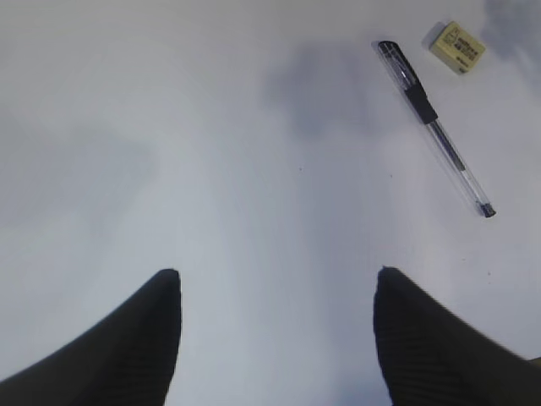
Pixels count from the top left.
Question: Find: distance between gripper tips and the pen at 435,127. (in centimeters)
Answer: about 23.6 centimeters

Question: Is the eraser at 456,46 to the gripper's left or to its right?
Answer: right

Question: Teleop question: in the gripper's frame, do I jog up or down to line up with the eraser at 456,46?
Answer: up

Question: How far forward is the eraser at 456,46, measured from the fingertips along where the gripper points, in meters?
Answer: about 0.216 meters

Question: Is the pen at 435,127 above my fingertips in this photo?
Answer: yes

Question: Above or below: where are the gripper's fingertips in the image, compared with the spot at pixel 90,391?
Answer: above

